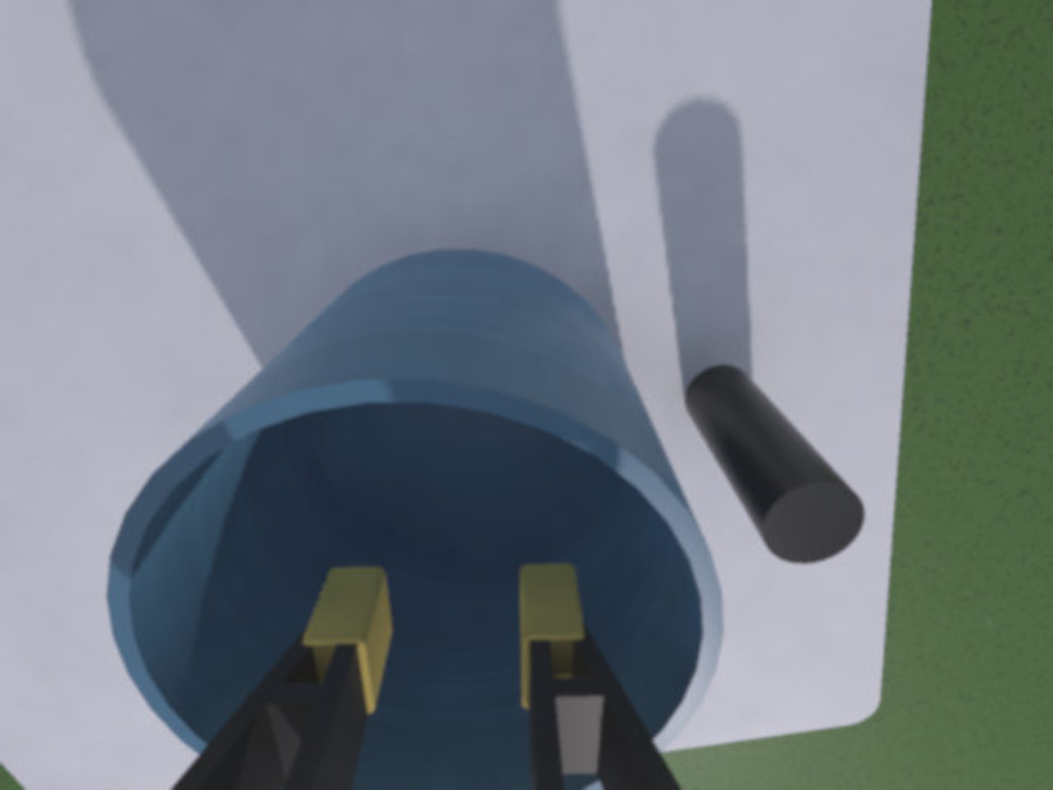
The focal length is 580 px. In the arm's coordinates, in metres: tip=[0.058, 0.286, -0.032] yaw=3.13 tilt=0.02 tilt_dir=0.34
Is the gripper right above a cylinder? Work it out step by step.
Cylinder: pixel (774, 468)
Spot straight below the gripper: (475, 448)
Offset right in the image ≈ 0.060 m
Offset up in the image ≈ 0.021 m (measured in the arm's xy plane; from this camera angle, the point appears below the landing spot)
Image right, in the arm's axes = (cos(yaw), sin(yaw)) = (cos(3.13), sin(3.13)) = (-1.000, 0.012)
Image up, in the arm's axes = (-sin(yaw), cos(yaw)) = (-0.012, -1.000)
Move = offset right * image right + offset up * image up = 0.060 * (-1.000, 0.012) + 0.021 * (-0.012, -1.000) = (-0.060, -0.020) m
New position = tip + move = (0.058, 0.286) + (-0.060, -0.020) = (-0.002, 0.266) m
Length of the move = sqrt((-0.060)^2 + (-0.020)^2) = 0.063 m
Lined up (within 0.02 m)? 0.063 >= 0.02, so no
